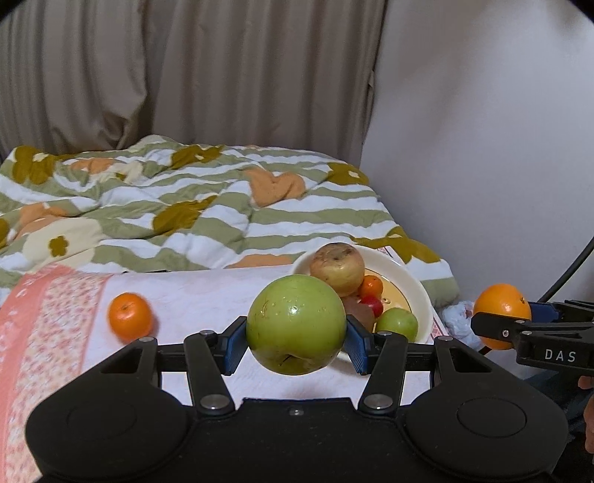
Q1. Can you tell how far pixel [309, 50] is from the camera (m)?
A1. 1.046 m.

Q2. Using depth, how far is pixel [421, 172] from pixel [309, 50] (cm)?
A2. 78.7 cm.

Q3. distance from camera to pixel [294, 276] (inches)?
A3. 5.5 in.

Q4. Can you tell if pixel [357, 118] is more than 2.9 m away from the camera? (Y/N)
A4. N.

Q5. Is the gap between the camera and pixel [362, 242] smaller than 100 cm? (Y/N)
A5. Y.

